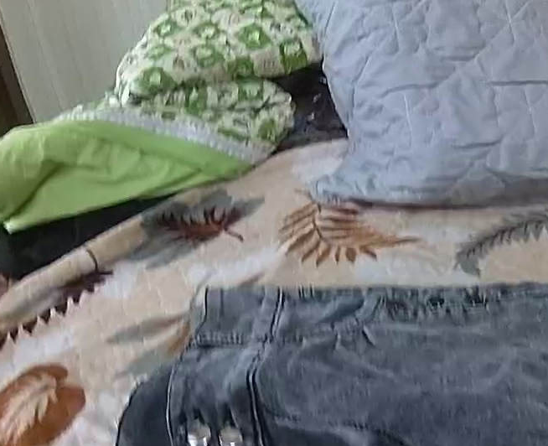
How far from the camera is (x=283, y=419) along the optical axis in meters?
0.299

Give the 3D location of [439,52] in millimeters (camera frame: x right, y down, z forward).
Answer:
(182, -212, 568)

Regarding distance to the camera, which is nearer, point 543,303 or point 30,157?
point 543,303

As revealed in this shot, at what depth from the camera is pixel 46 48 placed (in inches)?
45.00

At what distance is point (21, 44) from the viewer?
1091 millimetres

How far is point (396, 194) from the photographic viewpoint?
1.836ft

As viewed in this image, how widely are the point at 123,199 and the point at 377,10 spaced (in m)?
0.386

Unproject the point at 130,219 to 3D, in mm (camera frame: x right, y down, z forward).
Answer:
(-175, -12, 618)

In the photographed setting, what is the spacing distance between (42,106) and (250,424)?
3.682 ft

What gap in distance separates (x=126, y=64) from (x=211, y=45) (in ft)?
0.408

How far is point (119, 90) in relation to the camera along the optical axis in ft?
2.209

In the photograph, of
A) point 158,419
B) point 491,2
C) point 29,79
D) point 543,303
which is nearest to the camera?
point 158,419

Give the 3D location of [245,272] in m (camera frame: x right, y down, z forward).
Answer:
(-0.028, 0.049, 0.517)

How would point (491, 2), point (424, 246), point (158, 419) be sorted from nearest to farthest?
point (158, 419) → point (424, 246) → point (491, 2)

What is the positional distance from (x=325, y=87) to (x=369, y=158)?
0.196m

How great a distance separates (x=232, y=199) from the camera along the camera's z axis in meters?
0.656

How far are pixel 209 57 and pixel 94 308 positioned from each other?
1.165 feet

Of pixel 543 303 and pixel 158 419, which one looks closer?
pixel 158 419

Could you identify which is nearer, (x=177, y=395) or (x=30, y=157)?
(x=177, y=395)

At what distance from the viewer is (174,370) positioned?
355 millimetres

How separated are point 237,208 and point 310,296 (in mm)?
234

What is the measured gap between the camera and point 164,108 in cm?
64.8

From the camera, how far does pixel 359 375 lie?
307 millimetres
